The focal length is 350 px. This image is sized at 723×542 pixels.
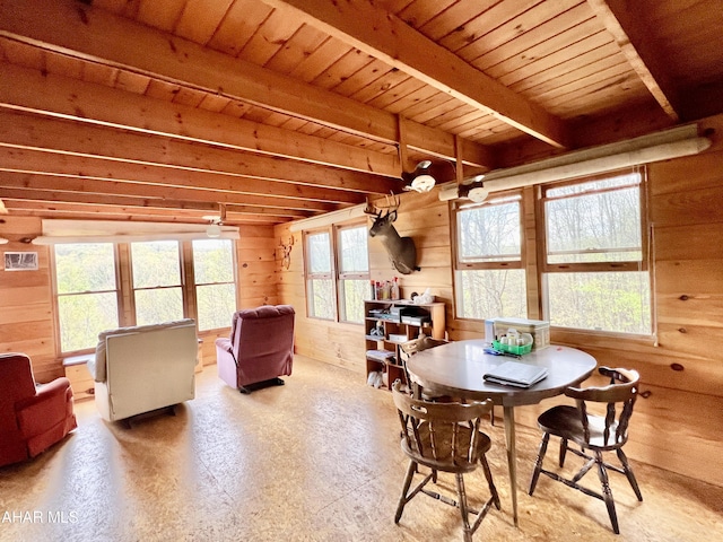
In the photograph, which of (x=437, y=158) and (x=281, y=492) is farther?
(x=437, y=158)

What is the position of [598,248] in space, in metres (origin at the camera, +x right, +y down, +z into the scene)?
(1.80, -0.17, 2.67)

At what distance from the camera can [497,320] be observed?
274 cm

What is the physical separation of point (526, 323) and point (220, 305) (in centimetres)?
492

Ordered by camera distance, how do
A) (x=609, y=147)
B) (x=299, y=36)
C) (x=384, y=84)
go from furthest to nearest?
(x=609, y=147) → (x=384, y=84) → (x=299, y=36)

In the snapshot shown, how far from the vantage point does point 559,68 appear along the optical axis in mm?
1908

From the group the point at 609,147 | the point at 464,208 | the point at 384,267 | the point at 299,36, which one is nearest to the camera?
the point at 299,36

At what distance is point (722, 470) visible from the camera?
2.19 meters

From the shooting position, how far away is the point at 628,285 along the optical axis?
255cm

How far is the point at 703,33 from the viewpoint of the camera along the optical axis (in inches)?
64.0

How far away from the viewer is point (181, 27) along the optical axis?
1475 mm

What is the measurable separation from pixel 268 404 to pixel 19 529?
6.56 feet

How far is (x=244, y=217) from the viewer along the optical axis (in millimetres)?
5605

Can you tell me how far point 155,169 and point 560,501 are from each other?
3918 mm

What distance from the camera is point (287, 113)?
6.26ft

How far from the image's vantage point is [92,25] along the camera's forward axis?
4.37ft

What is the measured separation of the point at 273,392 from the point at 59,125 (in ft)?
10.4

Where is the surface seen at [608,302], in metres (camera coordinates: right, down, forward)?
(1.87, 0.23, 2.65)

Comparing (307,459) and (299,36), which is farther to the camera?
(307,459)

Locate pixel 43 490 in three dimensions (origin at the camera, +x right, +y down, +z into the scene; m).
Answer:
(-2.20, 1.52, 2.43)

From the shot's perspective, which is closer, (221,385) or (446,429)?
(446,429)

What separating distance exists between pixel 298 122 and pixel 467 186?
141 cm

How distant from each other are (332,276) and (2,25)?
4.15 meters
